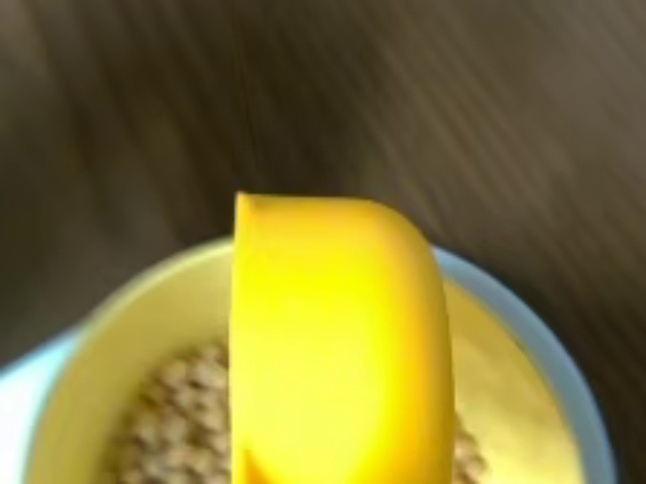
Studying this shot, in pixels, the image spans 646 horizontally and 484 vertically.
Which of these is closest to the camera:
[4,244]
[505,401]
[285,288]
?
[285,288]

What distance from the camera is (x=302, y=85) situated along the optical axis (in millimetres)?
309

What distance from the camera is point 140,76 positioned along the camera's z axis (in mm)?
310

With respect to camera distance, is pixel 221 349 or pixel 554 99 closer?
pixel 221 349

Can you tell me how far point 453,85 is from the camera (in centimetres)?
30.9

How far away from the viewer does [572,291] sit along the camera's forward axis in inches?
11.41

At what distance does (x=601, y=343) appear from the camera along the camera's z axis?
0.285 metres

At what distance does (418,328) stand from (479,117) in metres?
0.191

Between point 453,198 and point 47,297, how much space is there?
13.0cm

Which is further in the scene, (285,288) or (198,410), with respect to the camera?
(198,410)

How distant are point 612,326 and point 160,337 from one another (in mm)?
143

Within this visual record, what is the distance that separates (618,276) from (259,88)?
0.411ft

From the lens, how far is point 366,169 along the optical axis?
11.82 inches

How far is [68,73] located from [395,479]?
232mm

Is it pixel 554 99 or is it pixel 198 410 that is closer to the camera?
pixel 198 410

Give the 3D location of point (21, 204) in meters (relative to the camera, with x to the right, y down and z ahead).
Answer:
(-0.098, -0.012, 0.298)

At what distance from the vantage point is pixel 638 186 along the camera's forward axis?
11.76 inches

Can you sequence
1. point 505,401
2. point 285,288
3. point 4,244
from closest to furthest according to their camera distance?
point 285,288
point 505,401
point 4,244

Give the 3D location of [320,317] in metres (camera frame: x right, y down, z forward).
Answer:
(-0.001, 0.010, 0.122)

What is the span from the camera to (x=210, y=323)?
0.215 metres

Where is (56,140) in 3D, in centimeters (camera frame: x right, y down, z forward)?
(-8.8, -3.3, 30.4)

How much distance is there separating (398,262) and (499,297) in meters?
0.132

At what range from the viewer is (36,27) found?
31.6cm
